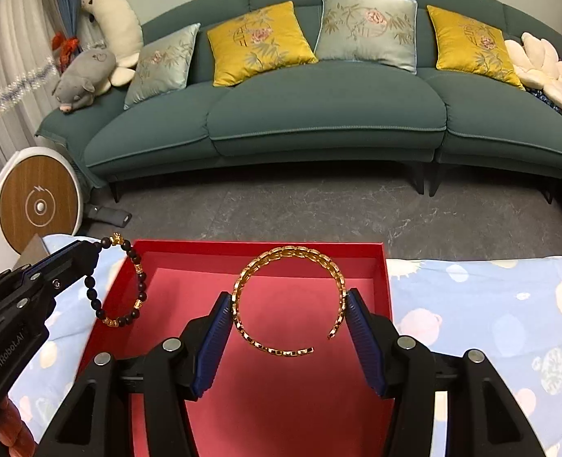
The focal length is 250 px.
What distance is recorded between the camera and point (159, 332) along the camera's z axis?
0.21m

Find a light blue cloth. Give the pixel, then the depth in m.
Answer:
[490, 315], 0.156 m

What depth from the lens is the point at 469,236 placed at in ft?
2.10

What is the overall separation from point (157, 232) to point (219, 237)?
300 mm

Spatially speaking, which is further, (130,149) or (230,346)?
(130,149)

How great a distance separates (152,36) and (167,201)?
3.465 ft

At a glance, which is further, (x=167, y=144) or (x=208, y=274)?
(x=167, y=144)

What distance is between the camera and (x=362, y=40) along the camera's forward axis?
2.369 feet

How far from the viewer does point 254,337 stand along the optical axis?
19.4 cm

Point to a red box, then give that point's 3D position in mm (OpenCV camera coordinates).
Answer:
(270, 413), at (-9, 137, 148)

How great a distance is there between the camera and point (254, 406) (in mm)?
154

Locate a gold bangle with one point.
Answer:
(287, 299)

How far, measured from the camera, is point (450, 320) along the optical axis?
0.17m

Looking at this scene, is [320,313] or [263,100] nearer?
[320,313]

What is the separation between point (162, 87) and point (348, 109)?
85.6 centimetres

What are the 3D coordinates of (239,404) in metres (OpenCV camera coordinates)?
(-0.033, 0.135, 0.156)

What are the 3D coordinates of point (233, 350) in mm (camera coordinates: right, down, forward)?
(-40, 101, 189)

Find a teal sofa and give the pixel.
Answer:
(327, 115)

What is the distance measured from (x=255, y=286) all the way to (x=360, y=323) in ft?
0.49

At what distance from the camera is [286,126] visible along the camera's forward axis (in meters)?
0.64

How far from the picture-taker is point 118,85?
962 millimetres
